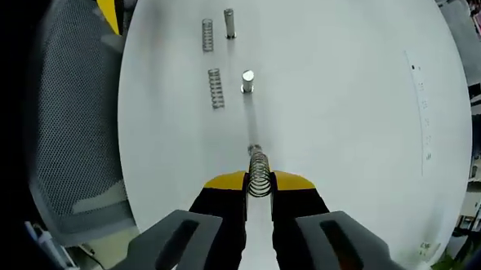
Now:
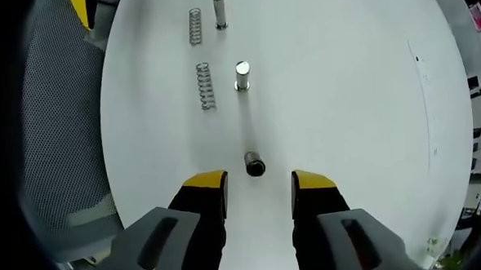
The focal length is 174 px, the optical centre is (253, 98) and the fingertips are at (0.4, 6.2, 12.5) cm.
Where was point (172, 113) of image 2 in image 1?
[186, 112]
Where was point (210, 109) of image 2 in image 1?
[219, 108]
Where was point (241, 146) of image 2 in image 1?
[245, 143]
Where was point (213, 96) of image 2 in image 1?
[222, 97]
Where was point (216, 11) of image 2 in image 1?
[227, 24]
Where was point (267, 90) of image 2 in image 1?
[269, 95]
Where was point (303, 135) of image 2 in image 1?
[300, 137]
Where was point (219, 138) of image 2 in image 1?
[226, 135]
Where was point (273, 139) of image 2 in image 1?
[274, 138]
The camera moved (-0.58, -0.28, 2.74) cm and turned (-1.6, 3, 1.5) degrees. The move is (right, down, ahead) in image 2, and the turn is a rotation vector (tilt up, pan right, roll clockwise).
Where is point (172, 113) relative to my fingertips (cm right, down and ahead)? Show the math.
Same point in image 1: (186, 112)
Lens distortion: small
Corrected for the turn = (186, 112) rotated by (1.6, -3, -1.5) degrees = (176, 109)
Shift in x = 176 - 172 = 4 px, too small to triangulate
Estimated depth ≈ 18.3 cm
Right of the camera ≈ -9.2 cm
Down from the camera ≈ 1.7 cm
Offset = (right, down, depth) - fingertips = (-9.2, 1.7, 18.3) - (0.4, 6.2, 12.5) = (-9.6, -4.5, 5.8) cm
Is that point where the fingertips would close? no
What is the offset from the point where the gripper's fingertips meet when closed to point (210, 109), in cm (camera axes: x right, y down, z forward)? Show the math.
Same point in image 1: (219, 108)
Lens distortion: small
Corrected for the turn = (219, 108) rotated by (1.6, -3, -1.5) degrees = (210, 104)
Shift in y = 104 - 109 = -5 px, too small to triangulate
Estimated depth ≈ 18.8 cm
Right of the camera = (x - centre x) × depth / focal length = (210 - 253) × 18.8 / 174 = -4.6 cm
Down from the camera = (y - centre y) × depth / focal length = (109 - 98) × 18.8 / 174 = 1.2 cm
Offset = (right, down, depth) - fingertips = (-4.6, 1.2, 18.8) - (0.4, 6.2, 12.5) = (-5.0, -5.0, 6.3) cm
Is that point where the fingertips would close? no
